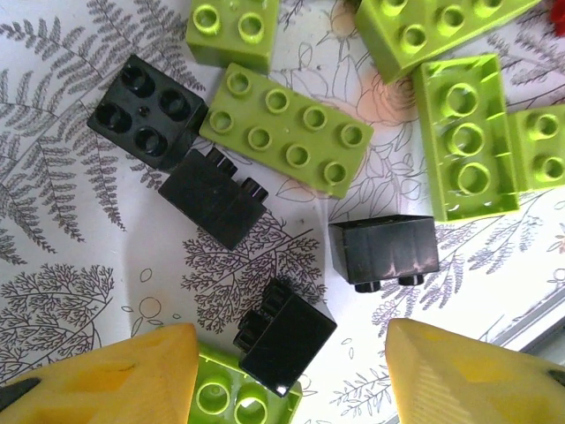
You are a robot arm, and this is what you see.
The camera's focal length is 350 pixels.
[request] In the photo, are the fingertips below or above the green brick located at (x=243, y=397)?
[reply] above
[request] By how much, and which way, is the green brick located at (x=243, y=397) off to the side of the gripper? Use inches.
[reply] left 0.7 inches
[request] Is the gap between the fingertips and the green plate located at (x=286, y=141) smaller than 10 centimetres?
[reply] yes
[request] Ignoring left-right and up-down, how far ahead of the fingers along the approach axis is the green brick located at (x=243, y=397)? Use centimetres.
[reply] 1.9 centimetres
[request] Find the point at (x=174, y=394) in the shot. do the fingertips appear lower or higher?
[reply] higher
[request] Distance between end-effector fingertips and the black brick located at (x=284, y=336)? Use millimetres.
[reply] 23 millimetres
